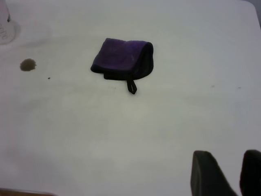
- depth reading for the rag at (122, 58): 23 inches
